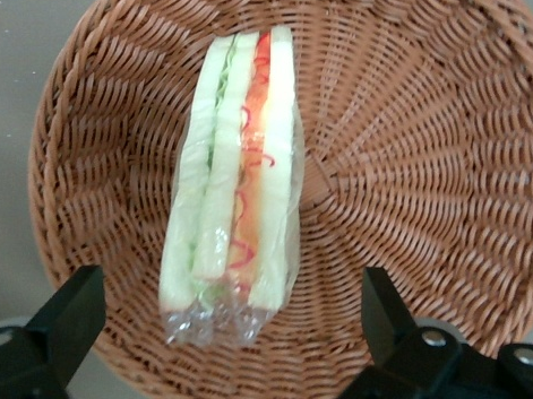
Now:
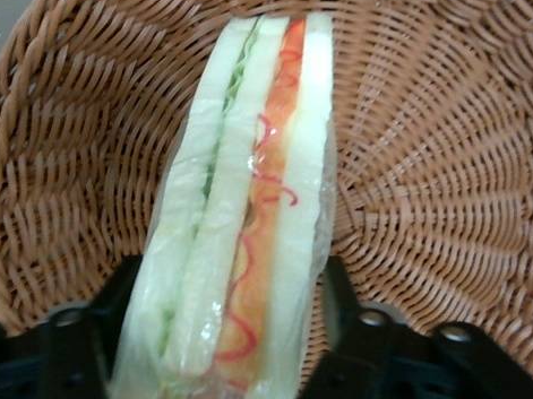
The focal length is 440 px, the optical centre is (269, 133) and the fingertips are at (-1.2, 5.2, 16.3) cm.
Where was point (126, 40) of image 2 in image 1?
[135, 64]
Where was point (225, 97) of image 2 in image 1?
[216, 97]
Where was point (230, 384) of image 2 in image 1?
[239, 287]
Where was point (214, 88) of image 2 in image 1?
[207, 91]
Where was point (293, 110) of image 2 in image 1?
[266, 100]
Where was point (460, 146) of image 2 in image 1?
[406, 116]
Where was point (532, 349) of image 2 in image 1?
[485, 271]
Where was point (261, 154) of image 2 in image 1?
[246, 134]
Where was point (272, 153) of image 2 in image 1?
[253, 132]
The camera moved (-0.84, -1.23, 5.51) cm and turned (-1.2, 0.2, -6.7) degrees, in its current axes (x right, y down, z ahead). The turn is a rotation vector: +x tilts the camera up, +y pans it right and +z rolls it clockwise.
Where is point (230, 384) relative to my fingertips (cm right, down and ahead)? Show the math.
In image 1: (239, 287)
Lens distortion: small
Corrected for the turn = (239, 287) rotated by (1.2, -0.2, 6.7) degrees = (221, 272)
Parallax in y = 272 − 384 = -112 px
Pixels from centre = 272 − 133 = 139 px
Depth = (focal length × move down − pixels from centre × move ahead) ÷ parallax = (440 × (-1.23) − 139 × 5.51) ÷ (-112) = (-541.2 − 765.89) ÷ (-112) = -1307.09 ÷ (-112) = 11.7 cm
Right of the camera = (x − centre x) × depth ÷ focal length = (230 − 269) × 11.7 ÷ 440 = -1.0 cm
Down from the camera = (y − centre y) × depth ÷ focal length = (384 − 133) × 11.7 ÷ 440 = 6.7 cm
Offset = (right, down, depth) − fingertips = (-1.0, 6.7, 11.7) − (-1.2, 5.2, 16.3) = (0.2, 1.5, -4.6) cm
If I closed now, would that point be between the fingertips? maybe
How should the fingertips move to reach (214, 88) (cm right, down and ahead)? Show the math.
In image 1: (207, 91)
Lens distortion: small, but the shift is too small to rely on once the turn is undone
Depth ≈ 16.5 cm
Right of the camera = (x − centre x) × depth ÷ focal length = (214 − 269) × 16.5 ÷ 440 = -2.1 cm
Down from the camera = (y − centre y) × depth ÷ focal length = (88 − 133) × 16.5 ÷ 440 = -1.7 cm
Offset = (right, down, depth) − fingertips = (-2.1, -1.7, 16.5) − (-1.2, 5.2, 16.3) = (-0.9, -6.9, 0.2) cm
If I closed now, would that point be between the fingertips? no
